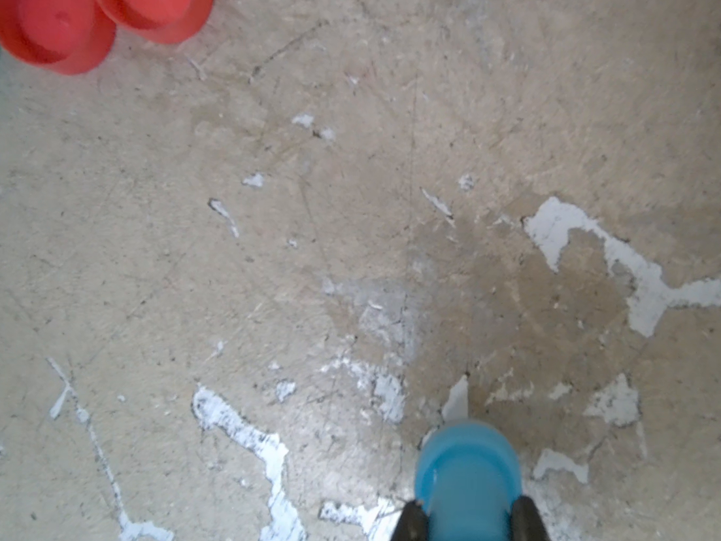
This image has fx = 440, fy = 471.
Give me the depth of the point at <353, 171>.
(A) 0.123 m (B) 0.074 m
A
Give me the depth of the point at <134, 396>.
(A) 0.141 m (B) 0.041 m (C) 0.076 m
A
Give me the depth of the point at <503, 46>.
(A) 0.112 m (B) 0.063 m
A
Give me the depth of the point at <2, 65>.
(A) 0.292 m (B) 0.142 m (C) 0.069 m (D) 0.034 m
B
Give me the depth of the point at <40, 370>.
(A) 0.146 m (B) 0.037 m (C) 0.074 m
A
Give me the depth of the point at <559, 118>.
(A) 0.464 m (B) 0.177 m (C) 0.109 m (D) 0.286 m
C
